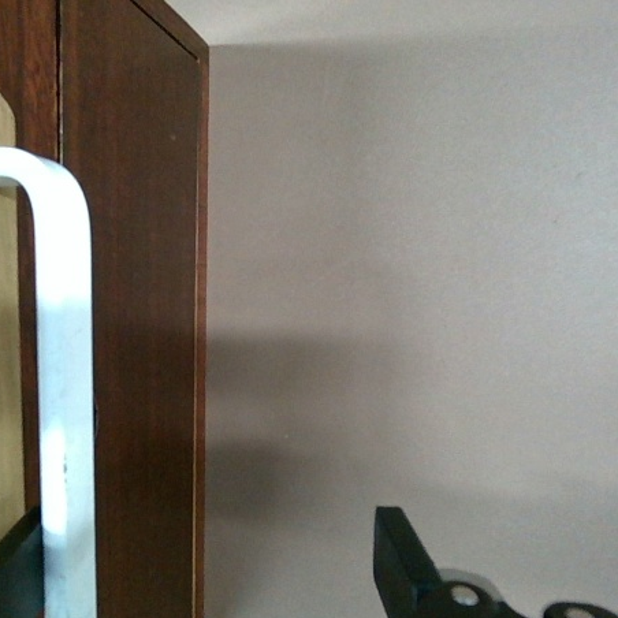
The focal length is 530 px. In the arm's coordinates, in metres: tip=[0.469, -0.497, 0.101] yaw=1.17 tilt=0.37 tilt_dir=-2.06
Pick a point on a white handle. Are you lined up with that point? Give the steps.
White handle: at (63, 265)
Spot straight below the gripper: (311, 443)
Gap right in the picture ≈ -0.018 m
Gap up in the picture ≈ 0.080 m
Picture right, in the arm's axes = (cos(yaw), sin(yaw)) = (cos(1.17), sin(1.17)) = (0.390, 0.921)
Picture up, in the arm's axes = (-sin(yaw), cos(yaw)) = (-0.921, 0.390)
Move = gap right · picture right + gap up · picture up = -0.018 · (0.390, 0.921) + 0.080 · (-0.921, 0.390) = (-0.081, 0.015) m
Goal = tip + move = (0.469, -0.497) + (-0.081, 0.015) = (0.388, -0.482) m
Distance to move = √((-0.081)² + 0.015²) = 0.082 m
Lined up (within 0.02 m)? 0.082 ≥ 0.02, so no
